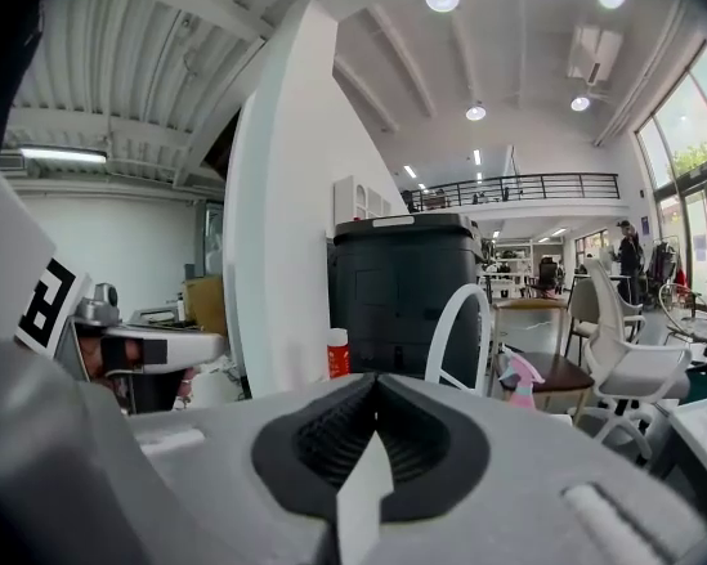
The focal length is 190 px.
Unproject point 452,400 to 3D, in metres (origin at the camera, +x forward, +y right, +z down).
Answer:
(0.069, 0.041, 0.051)

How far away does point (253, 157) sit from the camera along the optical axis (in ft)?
1.722

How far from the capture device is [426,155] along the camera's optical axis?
16.344 ft

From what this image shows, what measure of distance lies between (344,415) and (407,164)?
22.447 ft

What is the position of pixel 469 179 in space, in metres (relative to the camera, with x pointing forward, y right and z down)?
(4.961, 3.534, -3.222)

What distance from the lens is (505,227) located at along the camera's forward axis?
447.6 cm

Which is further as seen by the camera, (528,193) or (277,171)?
(528,193)

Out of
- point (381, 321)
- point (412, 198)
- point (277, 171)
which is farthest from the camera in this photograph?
point (412, 198)

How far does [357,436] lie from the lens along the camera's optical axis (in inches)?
3.34

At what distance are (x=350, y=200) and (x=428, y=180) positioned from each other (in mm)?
5087

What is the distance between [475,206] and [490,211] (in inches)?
16.30

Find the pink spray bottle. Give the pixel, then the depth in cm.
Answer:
[522,373], 27.1 cm

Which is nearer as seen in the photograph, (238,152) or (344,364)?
(344,364)

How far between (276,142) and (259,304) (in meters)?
0.476

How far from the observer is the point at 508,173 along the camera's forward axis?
4194mm

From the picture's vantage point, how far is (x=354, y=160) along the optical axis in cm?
230.7

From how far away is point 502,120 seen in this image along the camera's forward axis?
128.35 inches

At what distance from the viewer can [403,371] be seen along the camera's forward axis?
0.637 m
